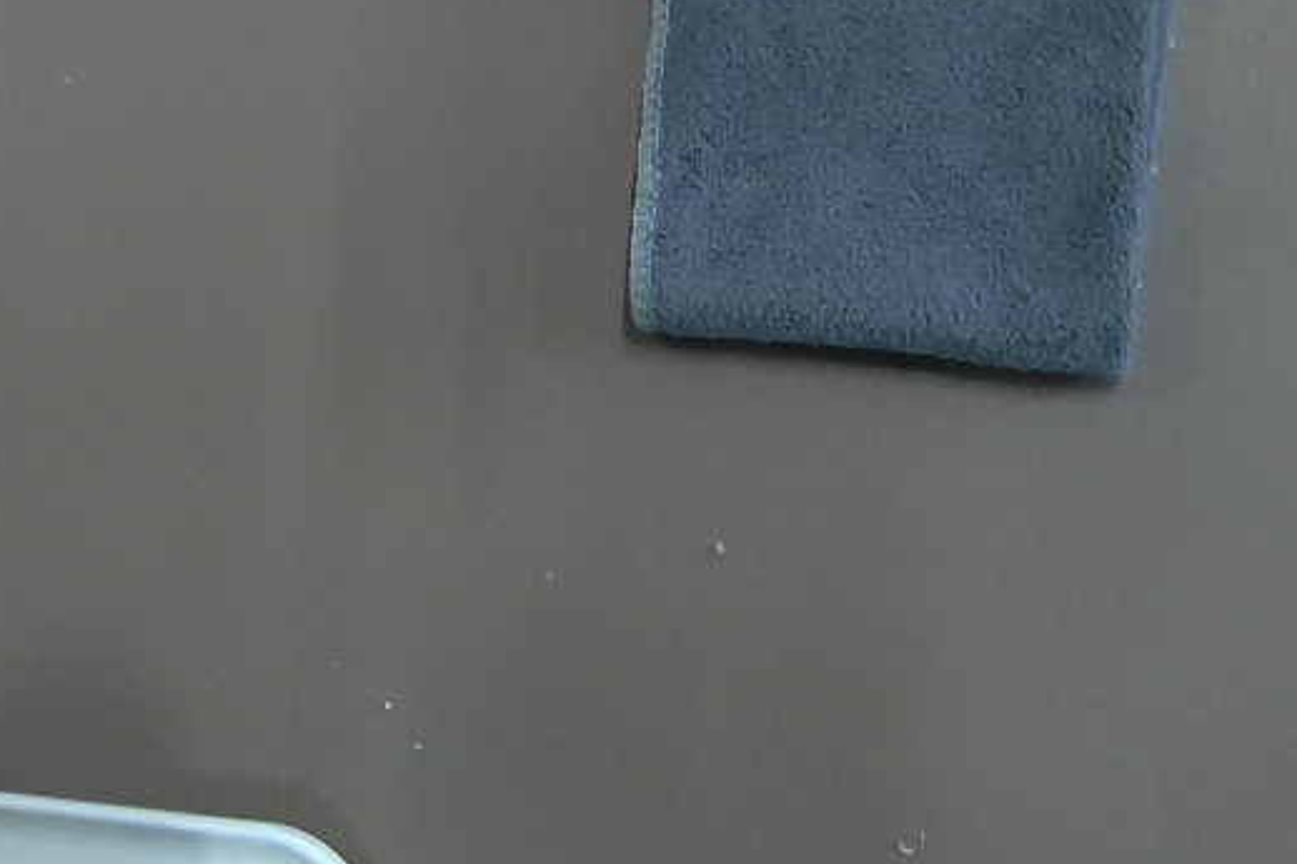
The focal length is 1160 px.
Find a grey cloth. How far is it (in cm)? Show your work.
Position in the image: (897, 141)
Edges: (643, 123), (1154, 120)
Apparent size = √((1154 - 643)² + (123 - 120)²) = 511 px
Actual size ≈ 12.4 cm
Distance from the camera = focal length · actual size / apparent size = 1160 · 12.4 / 511 = 28.1 cm
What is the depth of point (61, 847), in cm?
31.1
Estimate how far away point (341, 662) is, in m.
0.31
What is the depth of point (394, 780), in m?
0.30
